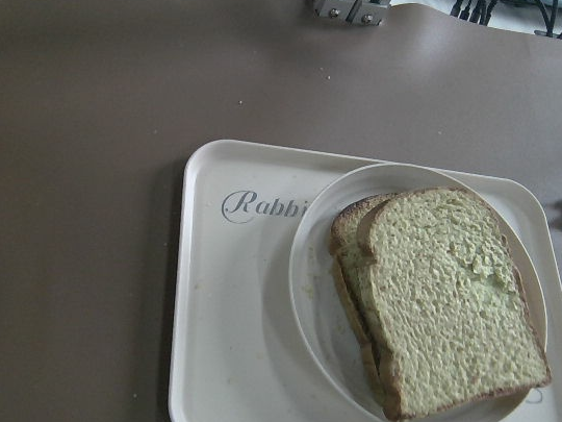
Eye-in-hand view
[INFO] depth separation the point at x=116, y=160 to the point at x=203, y=24: 2.8 inches
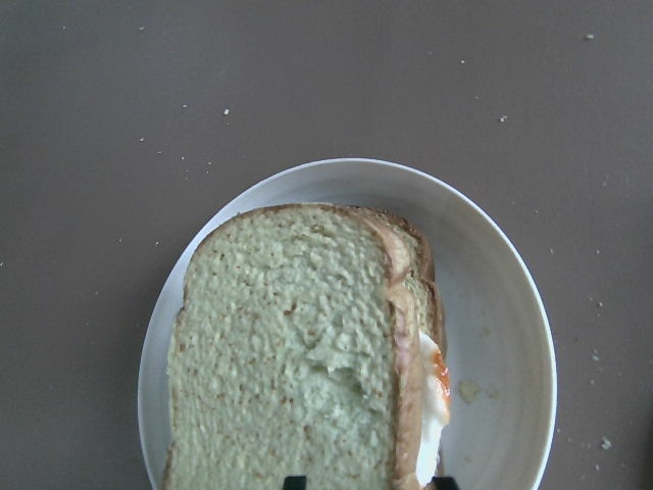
[INFO] depth separation the point at x=578, y=335 to the point at x=346, y=31: 4.1 inches
